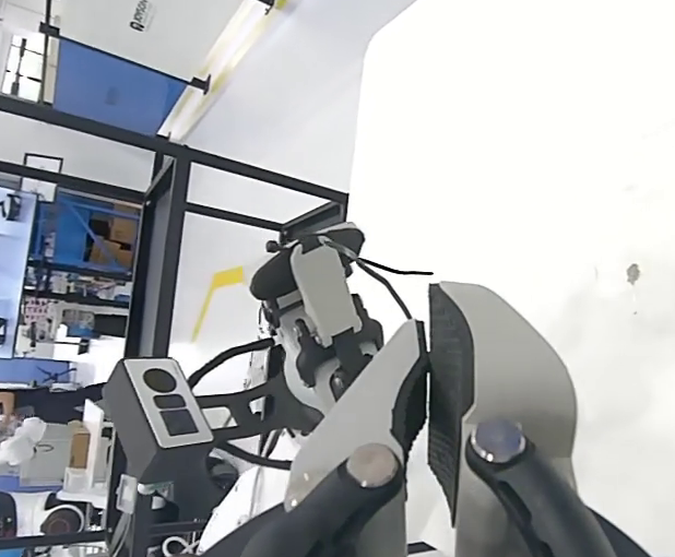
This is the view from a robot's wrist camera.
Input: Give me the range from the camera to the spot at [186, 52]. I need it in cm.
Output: 372.1 cm.
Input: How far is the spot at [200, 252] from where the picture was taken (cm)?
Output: 355.3 cm.
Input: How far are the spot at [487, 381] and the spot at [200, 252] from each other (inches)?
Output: 140.9 in.
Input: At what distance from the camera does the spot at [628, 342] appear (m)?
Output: 0.318 m.
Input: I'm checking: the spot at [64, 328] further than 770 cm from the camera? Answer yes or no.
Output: No.
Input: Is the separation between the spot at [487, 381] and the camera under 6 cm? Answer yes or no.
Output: No.
